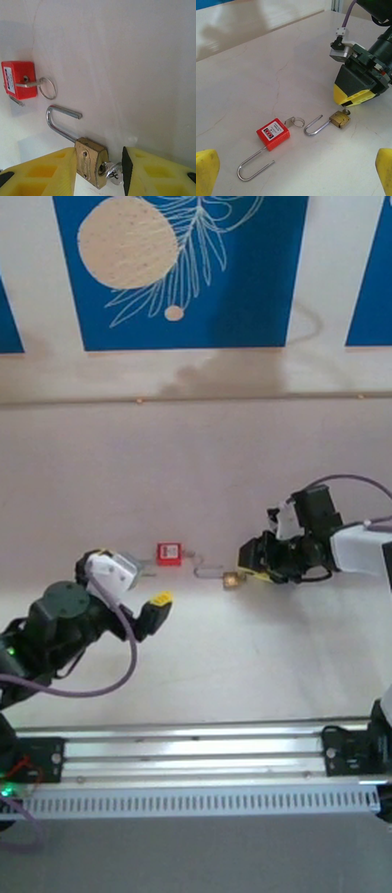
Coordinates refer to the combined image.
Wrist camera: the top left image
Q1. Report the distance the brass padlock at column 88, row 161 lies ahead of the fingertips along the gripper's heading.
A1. Looks like 0.5 inches.

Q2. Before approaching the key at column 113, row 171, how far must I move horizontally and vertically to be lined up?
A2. Move 0.3 inches to the right and 0.7 inches down.

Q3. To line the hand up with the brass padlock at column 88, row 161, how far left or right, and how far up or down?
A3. 0.3 inches to the left and 0.7 inches down in the gripper frame.

